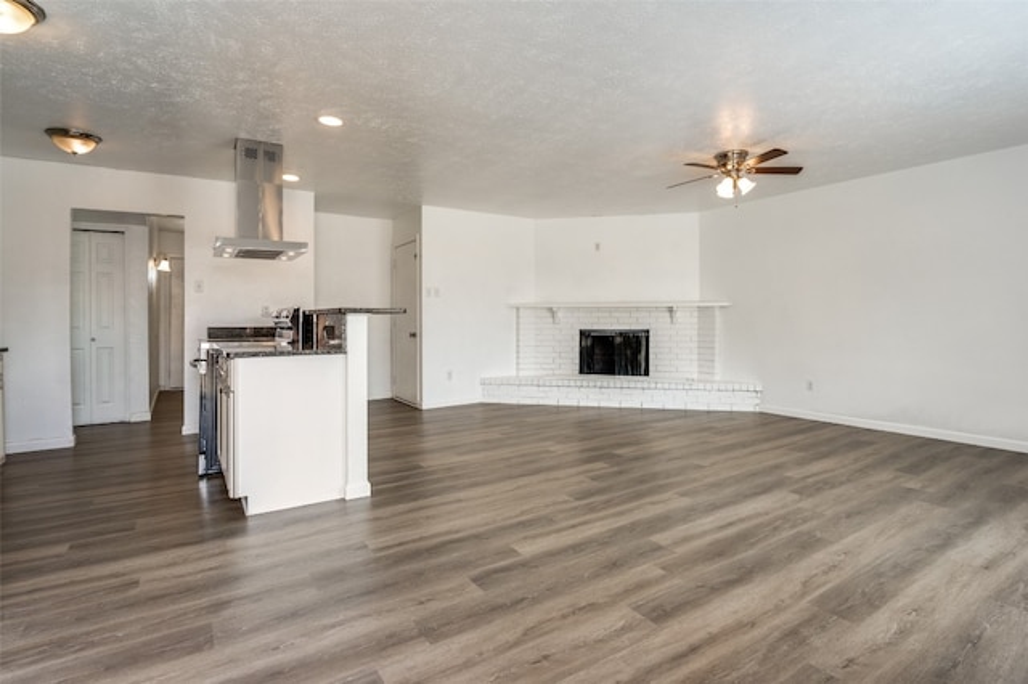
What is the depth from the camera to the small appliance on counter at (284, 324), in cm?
441.0
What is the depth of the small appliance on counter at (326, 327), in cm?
359.4
